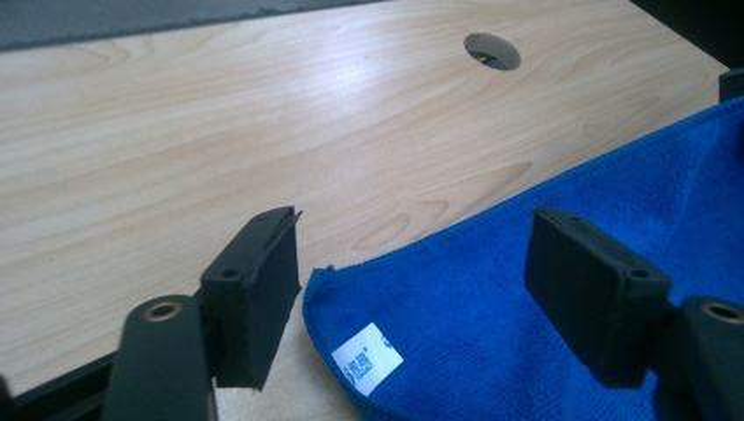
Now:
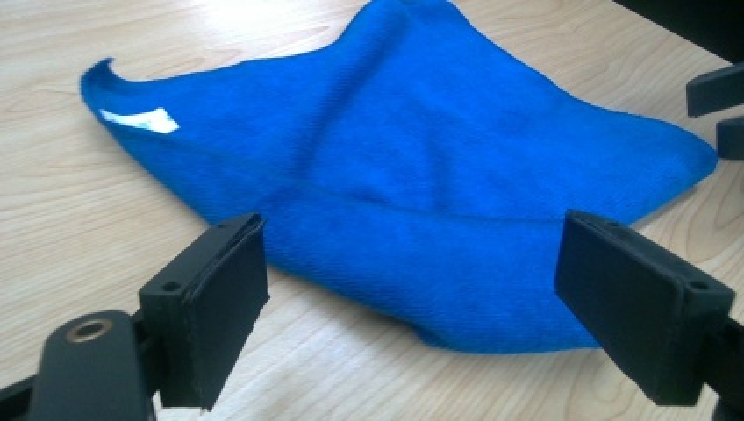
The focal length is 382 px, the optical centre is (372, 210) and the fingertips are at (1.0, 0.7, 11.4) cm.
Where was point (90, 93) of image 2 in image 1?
[310, 317]
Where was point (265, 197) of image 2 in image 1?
out of view
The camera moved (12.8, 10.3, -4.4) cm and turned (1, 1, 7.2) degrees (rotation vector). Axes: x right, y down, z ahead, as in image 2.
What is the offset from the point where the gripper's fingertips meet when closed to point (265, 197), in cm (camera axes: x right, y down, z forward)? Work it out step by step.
In image 1: out of view, so can't triangulate
Depth ≈ 17.0 cm
Right of the camera = (x - centre x) * depth / focal length = (265 - 372) * 17.0 / 382 = -4.8 cm
Down from the camera = (y - centre y) * depth / focal length = (197 - 210) * 17.0 / 382 = -0.6 cm
From the fingertips = (right, down, depth) - fingertips = (-4.8, -0.6, 17.0) - (1.0, 0.7, 11.4) = (-5.8, -1.3, 5.6) cm
Would closing now pinch that exact spot? no
